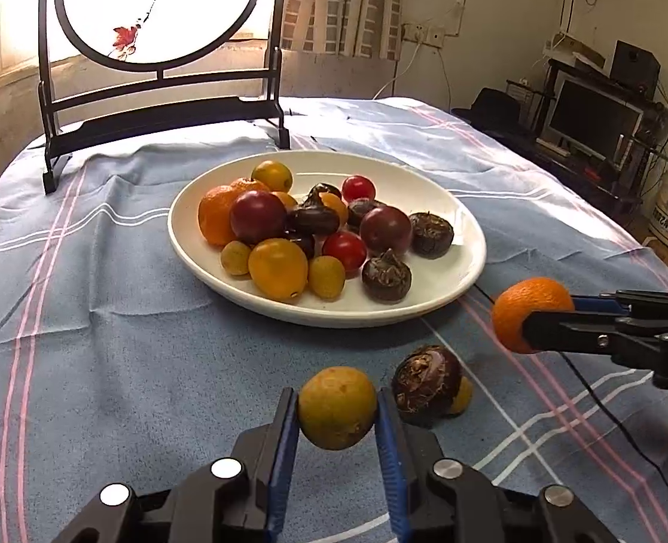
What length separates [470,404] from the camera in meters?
0.196

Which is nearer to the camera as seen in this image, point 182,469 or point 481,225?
point 182,469

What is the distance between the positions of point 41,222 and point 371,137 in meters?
0.499

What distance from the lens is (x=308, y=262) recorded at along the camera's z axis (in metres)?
0.247

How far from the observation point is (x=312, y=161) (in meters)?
0.391

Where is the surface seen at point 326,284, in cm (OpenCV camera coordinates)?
(-0.5, 0.9, 24.0)

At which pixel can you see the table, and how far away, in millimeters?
[100, 347], 188 millimeters

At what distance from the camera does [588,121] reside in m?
1.235

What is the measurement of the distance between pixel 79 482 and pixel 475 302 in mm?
288

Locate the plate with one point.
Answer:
(435, 299)

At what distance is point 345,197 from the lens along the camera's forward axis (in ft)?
1.140

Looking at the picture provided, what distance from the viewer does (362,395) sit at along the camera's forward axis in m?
0.110

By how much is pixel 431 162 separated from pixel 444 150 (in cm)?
7.5

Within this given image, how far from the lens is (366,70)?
1222 millimetres

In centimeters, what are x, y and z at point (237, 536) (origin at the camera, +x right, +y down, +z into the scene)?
(-2.1, 5.5, 6.1)

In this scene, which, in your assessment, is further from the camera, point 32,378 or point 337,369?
point 32,378

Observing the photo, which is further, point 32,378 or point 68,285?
point 68,285

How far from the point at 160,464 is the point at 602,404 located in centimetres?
27.5

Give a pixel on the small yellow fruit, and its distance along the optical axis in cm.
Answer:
(336, 406), 10.6 cm

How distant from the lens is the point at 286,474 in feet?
0.275
